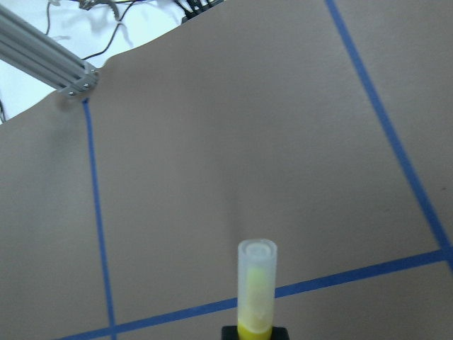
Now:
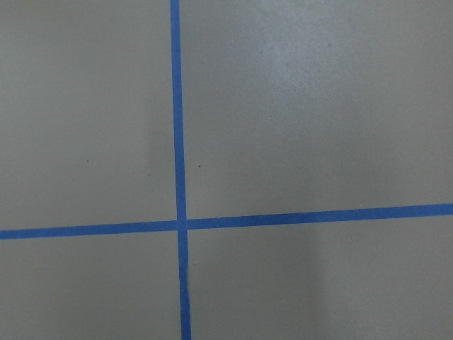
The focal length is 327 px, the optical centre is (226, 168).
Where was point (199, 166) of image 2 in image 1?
[439, 189]
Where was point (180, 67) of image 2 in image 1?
[381, 102]
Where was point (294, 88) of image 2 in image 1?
out of view
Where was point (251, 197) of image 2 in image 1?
out of view
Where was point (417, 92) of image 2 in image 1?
out of view
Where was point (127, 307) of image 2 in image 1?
out of view
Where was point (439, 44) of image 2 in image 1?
out of view
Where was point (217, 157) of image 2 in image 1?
out of view
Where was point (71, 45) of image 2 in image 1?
[263, 112]
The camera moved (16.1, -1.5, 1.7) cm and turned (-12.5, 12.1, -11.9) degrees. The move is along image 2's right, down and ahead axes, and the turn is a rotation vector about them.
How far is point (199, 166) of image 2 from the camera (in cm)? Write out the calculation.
Match in image 1: (439, 189)
Lens distortion: small
With the camera's turn undone = (439, 189) rotated by (12.5, -12.1, 11.9) degrees = (350, 152)
Parallax in x = 350 - 199 = 151 px
Pixels from centre = 350 - 226 = 124 px
Depth = (focal length * move right - pixels from centre * move ahead) / parallax = (327 * 16.1 - 124 * 1.7) / 151 = (5264.7 - 210.8) / 151 = 5053.9 / 151 = 33.5 cm
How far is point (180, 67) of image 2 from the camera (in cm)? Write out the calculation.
Match in image 1: (381, 102)
Lens distortion: small
With the camera's turn undone = (381, 102) rotated by (12.5, -12.1, 11.9) degrees = (327, 59)
Parallax in x = 327 - 180 = 147 px
Pixels from centre = 327 - 226 = 101 px
Depth = (focal length * move right - pixels from centre * move ahead) / parallax = (327 * 16.1 - 101 * 1.7) / 147 = (5264.7 - 171.7) / 147 = 5093 / 147 = 34.6 cm
